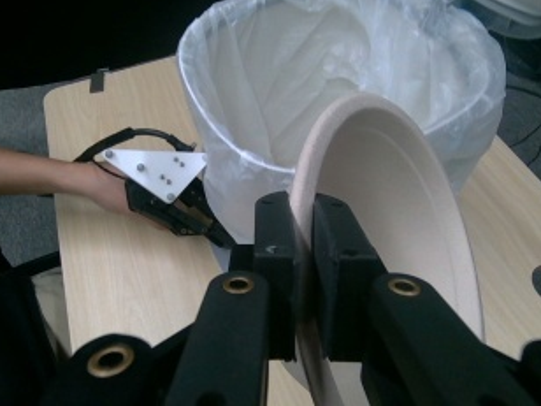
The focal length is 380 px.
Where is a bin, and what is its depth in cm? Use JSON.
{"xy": [345, 64], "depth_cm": 37.1}
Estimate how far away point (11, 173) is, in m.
0.400
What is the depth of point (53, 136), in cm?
55.4
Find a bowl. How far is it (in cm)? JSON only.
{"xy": [404, 203], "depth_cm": 20.1}
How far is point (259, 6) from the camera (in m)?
0.308
